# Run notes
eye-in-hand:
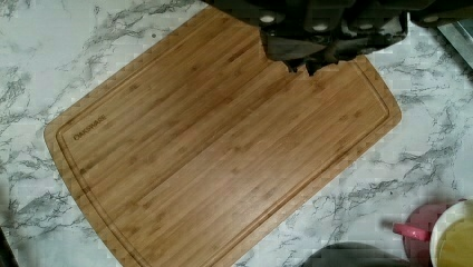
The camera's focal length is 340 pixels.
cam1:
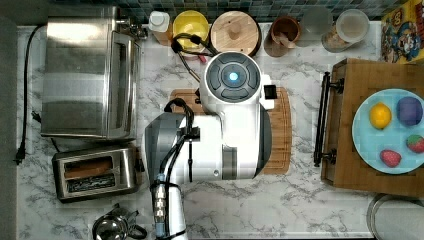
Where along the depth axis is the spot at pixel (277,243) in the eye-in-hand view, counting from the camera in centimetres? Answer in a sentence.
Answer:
I'd say 45.0 centimetres.
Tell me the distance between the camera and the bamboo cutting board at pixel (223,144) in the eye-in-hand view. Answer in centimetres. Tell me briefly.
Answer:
Roughly 45.6 centimetres from the viewpoint.
